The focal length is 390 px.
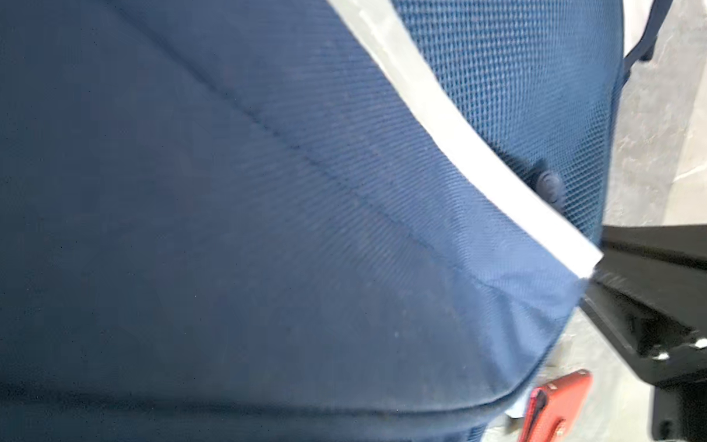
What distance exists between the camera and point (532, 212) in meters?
0.110

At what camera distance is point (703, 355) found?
148 millimetres

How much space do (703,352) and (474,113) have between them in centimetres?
13.5

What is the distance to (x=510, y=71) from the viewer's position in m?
0.100

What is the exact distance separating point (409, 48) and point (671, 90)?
65.0 cm

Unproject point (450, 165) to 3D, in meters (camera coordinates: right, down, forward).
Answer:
(0.022, -0.012, 0.088)

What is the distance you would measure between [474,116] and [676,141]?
676 mm

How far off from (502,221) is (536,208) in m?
0.012

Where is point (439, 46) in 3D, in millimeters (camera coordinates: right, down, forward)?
(17, -32, 76)

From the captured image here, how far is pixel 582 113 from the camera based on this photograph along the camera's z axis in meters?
0.140

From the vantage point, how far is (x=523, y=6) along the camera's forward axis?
95mm

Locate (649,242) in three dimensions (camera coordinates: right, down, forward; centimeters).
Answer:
(11.6, 0.8, 15.3)

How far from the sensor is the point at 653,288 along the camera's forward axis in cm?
14.7

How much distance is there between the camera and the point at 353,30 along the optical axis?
60 mm

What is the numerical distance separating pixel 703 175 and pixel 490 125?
0.805 meters

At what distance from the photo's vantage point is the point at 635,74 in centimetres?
43.6

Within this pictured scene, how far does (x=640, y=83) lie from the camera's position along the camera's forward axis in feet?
1.487
